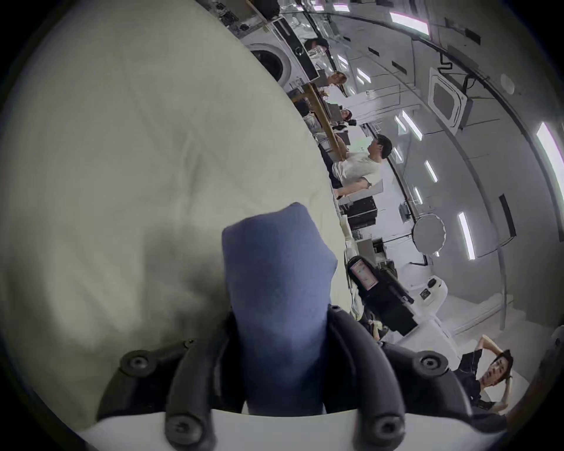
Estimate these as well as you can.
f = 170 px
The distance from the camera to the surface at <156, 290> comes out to 2.7 inches.
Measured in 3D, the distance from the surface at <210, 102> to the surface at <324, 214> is 17.4 inches.
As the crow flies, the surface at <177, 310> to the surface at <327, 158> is 69.8 inches.
